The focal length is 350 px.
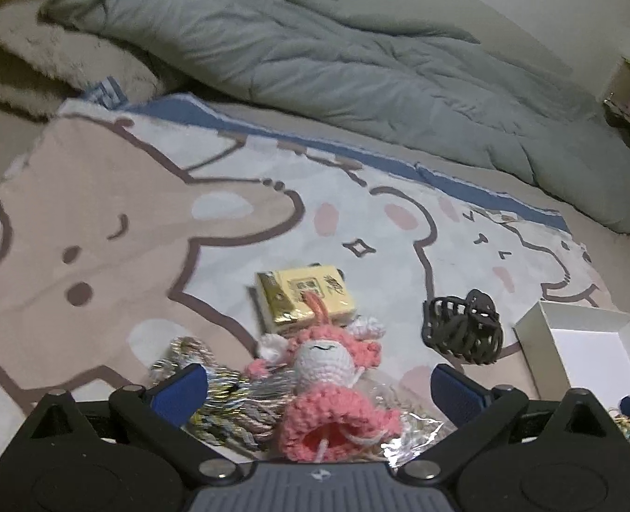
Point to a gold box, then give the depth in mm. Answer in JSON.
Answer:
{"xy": [304, 298], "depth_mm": 278}

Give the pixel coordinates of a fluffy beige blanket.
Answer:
[46, 58]

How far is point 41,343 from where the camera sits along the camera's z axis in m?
0.198

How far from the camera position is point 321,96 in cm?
57.4

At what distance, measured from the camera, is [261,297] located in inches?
11.03

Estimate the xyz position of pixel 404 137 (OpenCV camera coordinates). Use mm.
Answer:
(173, -236, 639)

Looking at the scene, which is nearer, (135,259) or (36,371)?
(36,371)

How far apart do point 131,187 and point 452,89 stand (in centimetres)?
71.0

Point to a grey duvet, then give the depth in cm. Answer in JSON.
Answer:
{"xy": [344, 67], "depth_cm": 58.7}

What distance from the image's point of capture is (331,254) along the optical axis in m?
0.355

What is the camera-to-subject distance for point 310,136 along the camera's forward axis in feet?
1.775

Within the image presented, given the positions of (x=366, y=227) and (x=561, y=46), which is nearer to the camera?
(x=366, y=227)

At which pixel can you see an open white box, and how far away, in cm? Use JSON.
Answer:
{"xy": [599, 356], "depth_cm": 37.9}

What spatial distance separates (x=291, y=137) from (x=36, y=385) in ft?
1.495

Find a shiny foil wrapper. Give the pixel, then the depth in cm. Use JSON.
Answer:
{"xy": [411, 434], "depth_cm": 20.8}

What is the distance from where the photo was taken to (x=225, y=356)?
0.817 feet

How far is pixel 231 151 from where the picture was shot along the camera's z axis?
41.5 cm

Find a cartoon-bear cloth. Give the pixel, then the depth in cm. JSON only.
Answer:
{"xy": [102, 235], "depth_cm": 28.9}

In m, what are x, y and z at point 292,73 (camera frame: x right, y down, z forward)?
(-0.040, -0.321, 0.548)

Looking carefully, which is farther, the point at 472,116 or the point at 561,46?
the point at 561,46

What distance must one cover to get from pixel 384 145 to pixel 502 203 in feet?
0.828

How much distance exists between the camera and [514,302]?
0.399 m

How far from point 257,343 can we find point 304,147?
28.6 centimetres
